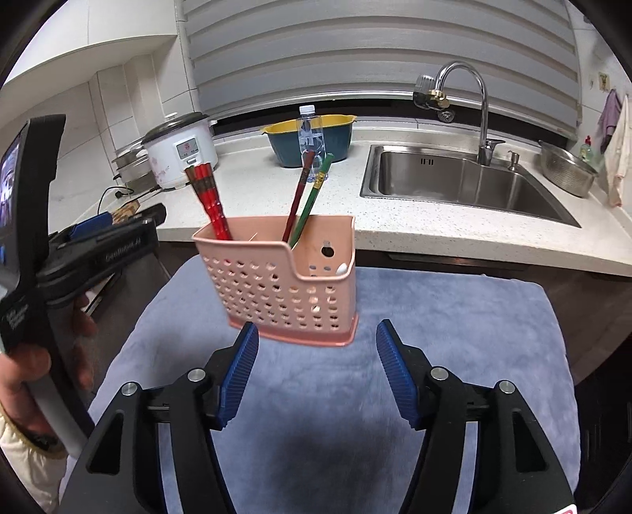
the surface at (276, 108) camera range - 84.8 cm
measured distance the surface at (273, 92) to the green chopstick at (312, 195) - 81.3 cm
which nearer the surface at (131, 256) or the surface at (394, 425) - the surface at (131, 256)
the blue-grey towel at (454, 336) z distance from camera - 26.3 cm
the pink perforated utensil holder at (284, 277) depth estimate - 24.1 cm
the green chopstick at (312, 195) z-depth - 24.2 cm
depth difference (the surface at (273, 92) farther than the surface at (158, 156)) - 17.0 cm
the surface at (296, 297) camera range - 25.9 cm
